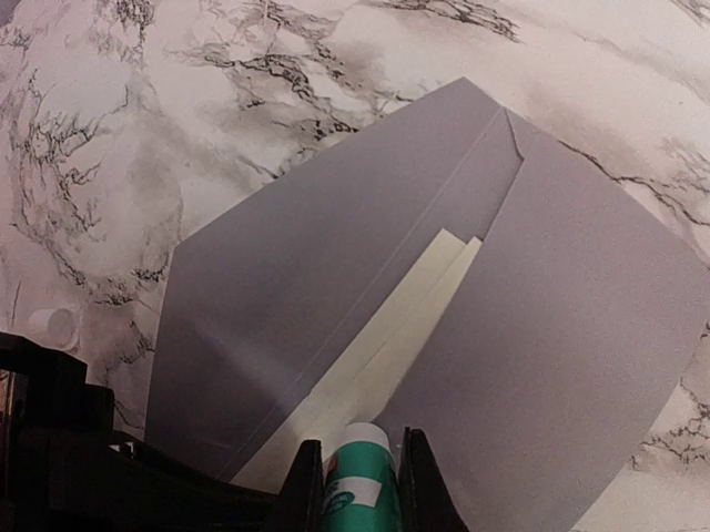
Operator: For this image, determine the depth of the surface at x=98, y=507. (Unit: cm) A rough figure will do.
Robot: Around 7 cm.
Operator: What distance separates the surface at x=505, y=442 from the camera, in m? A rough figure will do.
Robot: Around 0.11 m.
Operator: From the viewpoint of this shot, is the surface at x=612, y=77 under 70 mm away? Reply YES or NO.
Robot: NO.
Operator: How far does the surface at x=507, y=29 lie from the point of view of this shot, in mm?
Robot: Around 131 mm.
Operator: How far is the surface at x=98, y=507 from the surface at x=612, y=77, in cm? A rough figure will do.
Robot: Around 22 cm.
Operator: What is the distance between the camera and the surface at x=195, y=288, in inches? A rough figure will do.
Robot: Around 5 in.
